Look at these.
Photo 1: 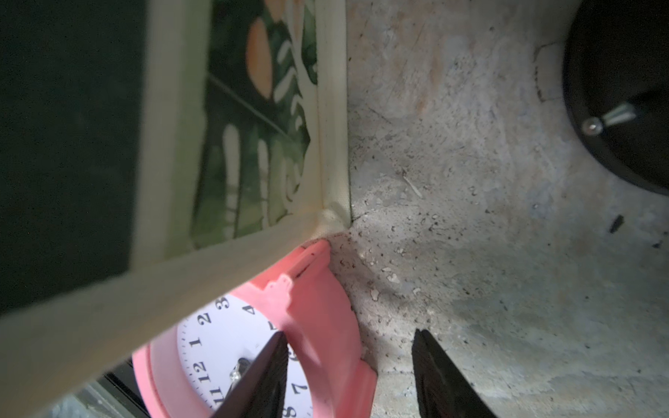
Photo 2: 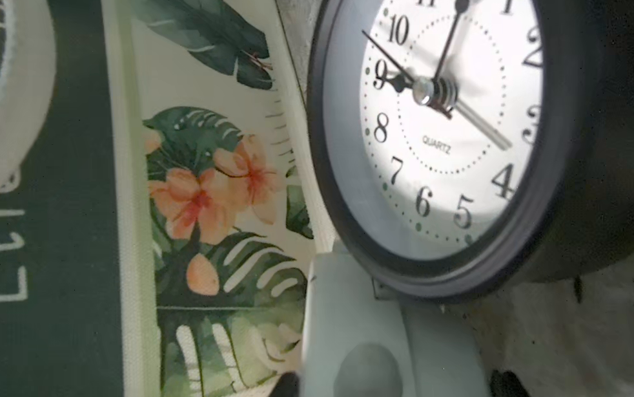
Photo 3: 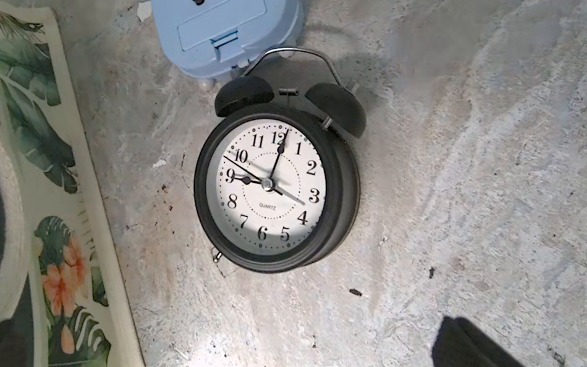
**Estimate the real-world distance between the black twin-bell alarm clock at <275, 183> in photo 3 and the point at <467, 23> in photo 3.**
around 136 millimetres

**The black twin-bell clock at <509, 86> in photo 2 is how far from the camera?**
around 73 millimetres

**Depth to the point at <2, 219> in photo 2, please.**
around 153 millimetres

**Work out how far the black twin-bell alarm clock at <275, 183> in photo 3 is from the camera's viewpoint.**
around 233 millimetres

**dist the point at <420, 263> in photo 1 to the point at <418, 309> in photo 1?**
around 22 millimetres

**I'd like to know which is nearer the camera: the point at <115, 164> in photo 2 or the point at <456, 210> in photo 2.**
the point at <456, 210> in photo 2

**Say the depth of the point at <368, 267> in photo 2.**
around 97 millimetres

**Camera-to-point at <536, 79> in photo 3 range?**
around 234 millimetres

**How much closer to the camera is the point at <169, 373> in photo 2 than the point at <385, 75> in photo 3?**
88 millimetres

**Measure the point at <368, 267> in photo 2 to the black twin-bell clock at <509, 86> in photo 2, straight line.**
around 47 millimetres

